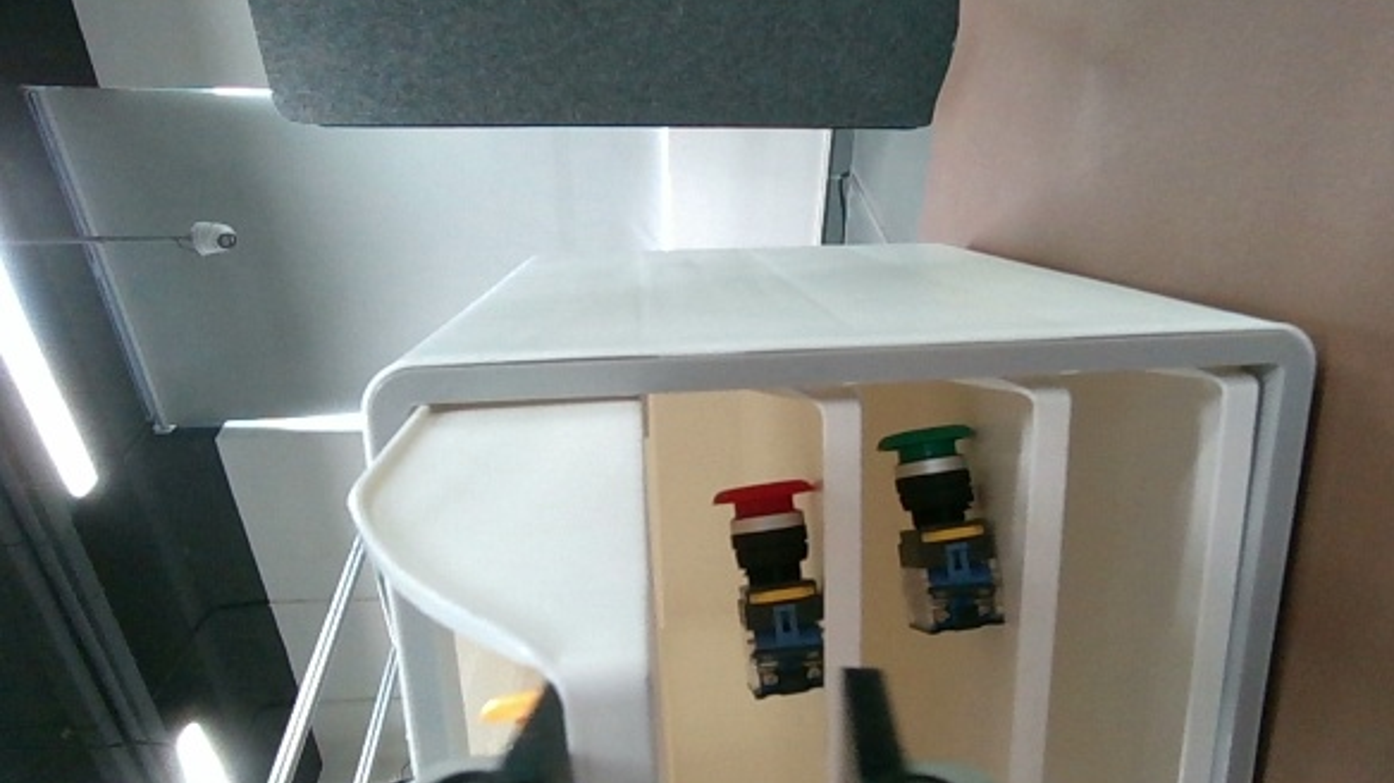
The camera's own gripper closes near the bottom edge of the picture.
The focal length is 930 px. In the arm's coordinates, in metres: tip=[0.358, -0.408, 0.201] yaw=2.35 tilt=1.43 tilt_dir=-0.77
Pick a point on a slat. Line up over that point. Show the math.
Slat: pixel (612, 626)
Where the gripper would land: right of the picture
Offset right in the picture ≈ 0.008 m, after correcting for the viewing angle (in raw pixels, the point is left of the landing spot)
Offset up in the picture ≈ 0.027 m
Picture right, in the arm's axes = (cos(yaw), sin(yaw)) = (cos(2.35), sin(2.35)) = (-0.703, 0.711)
Picture up, in the arm's axes = (-sin(yaw), cos(yaw)) = (-0.711, -0.703)
Move = offset right × picture right + offset up × picture up = 0.008 × (-0.703, 0.711) + 0.027 × (-0.711, -0.703) = (-0.025, -0.013) m
New position = tip + move = (0.358, -0.408) + (-0.025, -0.013) = (0.333, -0.421) m
Length of the move = √((-0.025)² + (-0.013)²) = 0.028 m
Lined up before the move (within 0.02 m)? 0.028 ≥ 0.02, so no
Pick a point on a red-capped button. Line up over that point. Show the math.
Red-capped button: pixel (769, 531)
Where the gripper would land: right of the picture
Offset right in the picture ≈ -0.177 m
Offset up in the picture ≈ -0.005 m
Picture right, in the arm's axes = (cos(yaw), sin(yaw)) = (cos(2.35), sin(2.35)) = (-0.703, 0.711)
Picture up, in the arm's axes = (-sin(yaw), cos(yaw)) = (-0.711, -0.703)
Move = offset right × picture right + offset up × picture up = -0.177 × (-0.703, 0.711) + (-0.005) × (-0.711, -0.703) = (0.128, -0.122) m
New position = tip + move = (0.358, -0.408) + (0.128, -0.122) = (0.486, -0.530) m
Length of the move = √(0.128² + (-0.122)²) = 0.177 m
Lined up before the move (within 0.02 m)? 0.177 ≥ 0.02, so no
